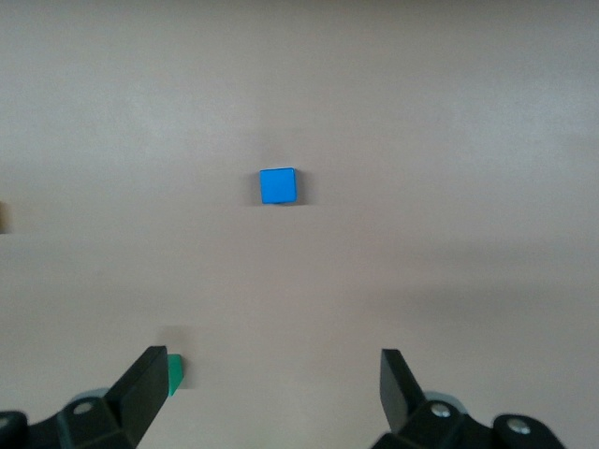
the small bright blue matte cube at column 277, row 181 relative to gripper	0.8 inches to the left, then 3.2 inches up, then 14.6 inches forward.
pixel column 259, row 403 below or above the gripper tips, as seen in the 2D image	Below.
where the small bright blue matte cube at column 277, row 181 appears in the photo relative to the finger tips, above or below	Above.
